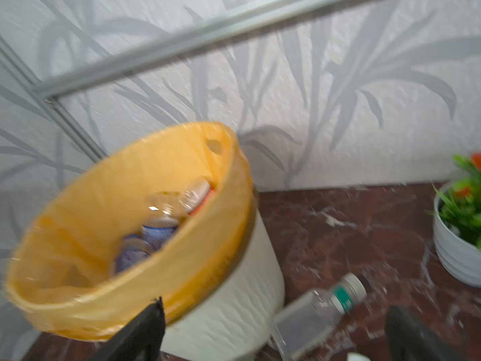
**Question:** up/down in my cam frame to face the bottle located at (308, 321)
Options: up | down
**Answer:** down

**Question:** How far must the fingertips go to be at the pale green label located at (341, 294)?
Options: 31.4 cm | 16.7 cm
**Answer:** 31.4 cm

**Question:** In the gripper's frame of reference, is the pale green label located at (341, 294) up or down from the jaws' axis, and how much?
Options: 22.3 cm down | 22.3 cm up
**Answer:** 22.3 cm down

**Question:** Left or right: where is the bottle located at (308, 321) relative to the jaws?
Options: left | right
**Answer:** right

